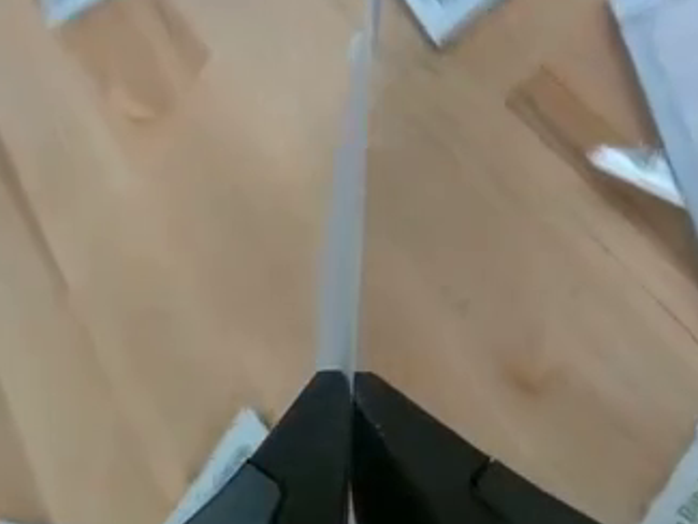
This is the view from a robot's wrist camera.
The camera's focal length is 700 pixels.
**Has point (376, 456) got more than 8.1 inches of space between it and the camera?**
no

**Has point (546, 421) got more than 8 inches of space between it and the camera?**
no

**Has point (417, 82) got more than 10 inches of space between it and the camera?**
no

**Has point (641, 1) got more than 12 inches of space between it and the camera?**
no

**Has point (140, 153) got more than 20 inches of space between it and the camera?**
no

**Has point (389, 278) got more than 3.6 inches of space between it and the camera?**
yes

